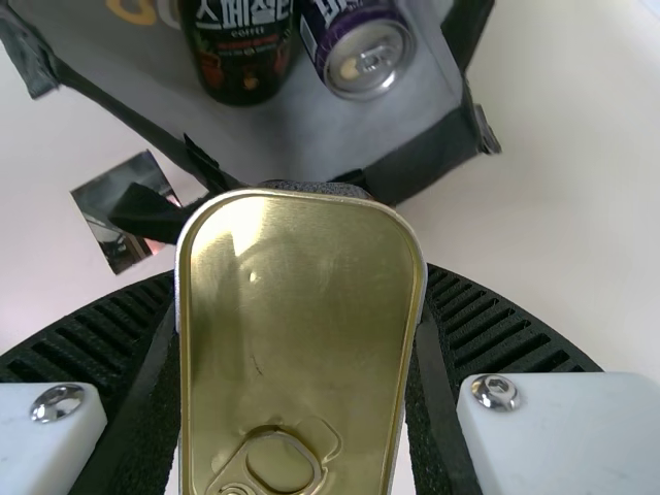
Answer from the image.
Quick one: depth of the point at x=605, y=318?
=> 25.8 centimetres
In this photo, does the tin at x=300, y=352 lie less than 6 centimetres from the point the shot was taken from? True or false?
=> false
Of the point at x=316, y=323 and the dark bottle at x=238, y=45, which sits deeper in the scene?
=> the dark bottle at x=238, y=45
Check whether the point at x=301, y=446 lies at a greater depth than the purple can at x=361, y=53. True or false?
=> false
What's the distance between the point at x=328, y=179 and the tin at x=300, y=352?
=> 19.1 centimetres
